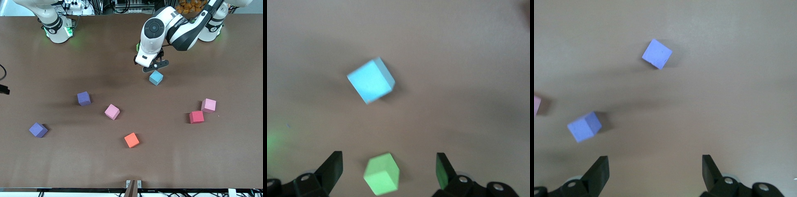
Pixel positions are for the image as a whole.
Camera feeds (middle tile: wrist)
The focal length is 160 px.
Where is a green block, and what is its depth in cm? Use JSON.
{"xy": [382, 173], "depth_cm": 34.8}
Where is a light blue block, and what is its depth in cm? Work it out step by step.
Location: (370, 80)
Edge pixels: (362, 65), (382, 96)
Size in the image = √((382 − 362)² + (96 − 65)²) = 37 px
Physical size ≈ 6.5 cm
Depth = focal length × physical size / size in the image = 160 × 6.5 / 37 = 28.1 cm
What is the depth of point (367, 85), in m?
0.288
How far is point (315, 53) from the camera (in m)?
0.332
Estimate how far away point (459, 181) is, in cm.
10.3
